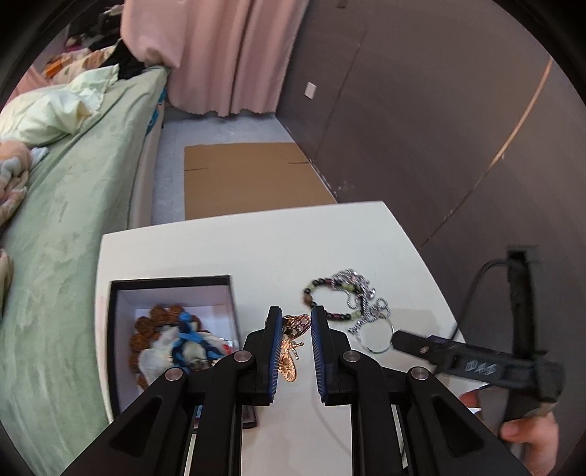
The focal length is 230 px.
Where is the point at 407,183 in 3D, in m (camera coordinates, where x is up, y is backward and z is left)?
(0.244, -0.678, -0.385)

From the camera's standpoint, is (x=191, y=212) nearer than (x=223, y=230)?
No

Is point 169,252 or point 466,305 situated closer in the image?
point 169,252

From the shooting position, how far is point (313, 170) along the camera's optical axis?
1171 millimetres

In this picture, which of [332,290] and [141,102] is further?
[141,102]

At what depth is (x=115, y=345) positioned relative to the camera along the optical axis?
12.1 centimetres

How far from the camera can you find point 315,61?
0.917 m

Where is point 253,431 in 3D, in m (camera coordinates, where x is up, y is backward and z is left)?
(-0.156, -0.151, 0.036)

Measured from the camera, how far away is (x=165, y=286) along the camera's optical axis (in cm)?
15.8

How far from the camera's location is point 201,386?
0.062 meters

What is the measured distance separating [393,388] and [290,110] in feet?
5.224

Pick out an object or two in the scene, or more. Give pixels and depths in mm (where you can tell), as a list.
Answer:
- table (256,249): 261 mm
- black box (172,284): 159 mm
- gold insect brooch (291,348)

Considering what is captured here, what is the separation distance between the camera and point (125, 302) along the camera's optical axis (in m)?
0.152

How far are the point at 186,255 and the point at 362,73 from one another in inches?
38.53

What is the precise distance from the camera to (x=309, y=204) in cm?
100.3

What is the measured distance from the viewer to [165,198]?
32.66 inches

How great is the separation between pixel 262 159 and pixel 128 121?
79.7 cm

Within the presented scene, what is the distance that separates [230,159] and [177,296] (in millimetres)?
1066
